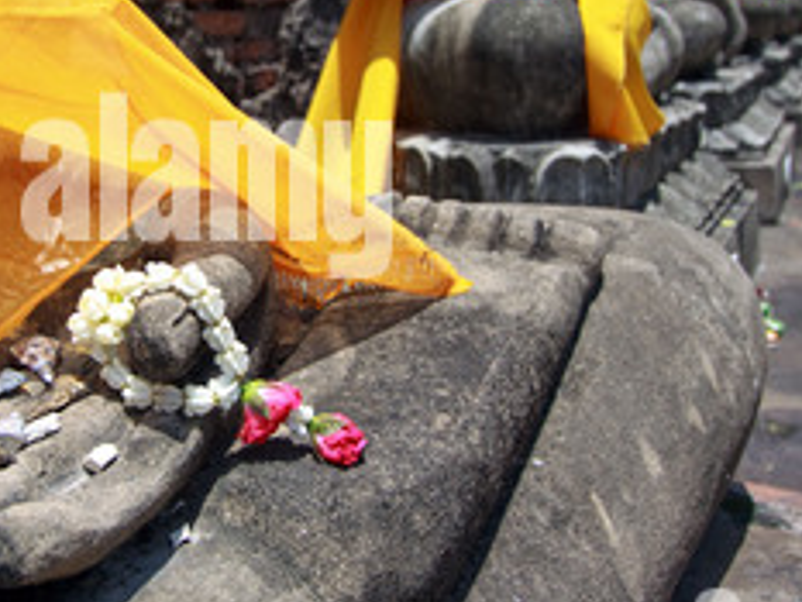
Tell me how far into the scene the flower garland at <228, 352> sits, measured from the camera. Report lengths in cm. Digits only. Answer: 77.9
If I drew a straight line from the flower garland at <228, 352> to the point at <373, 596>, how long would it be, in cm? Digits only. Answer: 13.6
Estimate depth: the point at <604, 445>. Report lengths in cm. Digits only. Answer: 89.4
